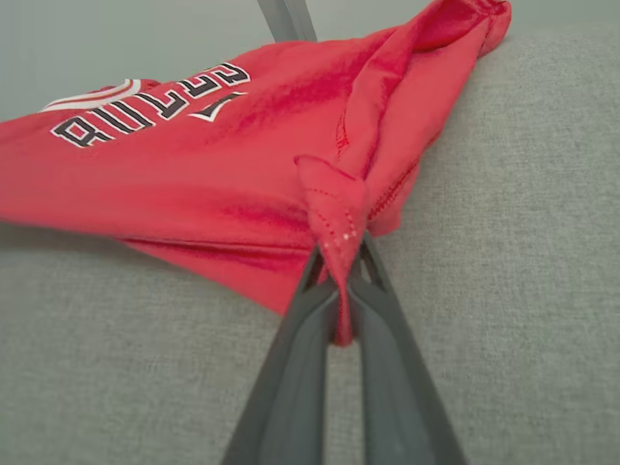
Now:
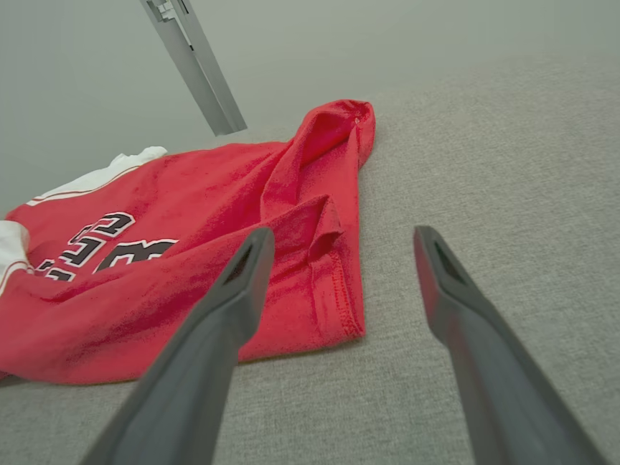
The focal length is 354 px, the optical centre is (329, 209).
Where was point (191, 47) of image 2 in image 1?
out of view
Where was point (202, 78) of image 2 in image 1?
out of view
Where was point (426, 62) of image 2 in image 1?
out of view
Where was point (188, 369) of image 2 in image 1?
on the gripper
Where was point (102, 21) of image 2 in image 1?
out of view
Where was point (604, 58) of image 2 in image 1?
out of view
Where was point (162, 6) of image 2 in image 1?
out of view
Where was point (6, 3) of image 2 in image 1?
out of view
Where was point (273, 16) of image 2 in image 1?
out of view
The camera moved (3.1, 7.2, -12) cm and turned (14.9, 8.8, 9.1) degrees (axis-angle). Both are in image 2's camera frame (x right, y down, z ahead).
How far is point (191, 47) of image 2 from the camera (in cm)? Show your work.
Match in image 1: out of view, so can't triangulate
Depth by eye ≈ 64.8 cm
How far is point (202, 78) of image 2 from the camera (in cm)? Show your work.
Match in image 1: out of view, so can't triangulate
Depth by eye ≈ 68.5 cm
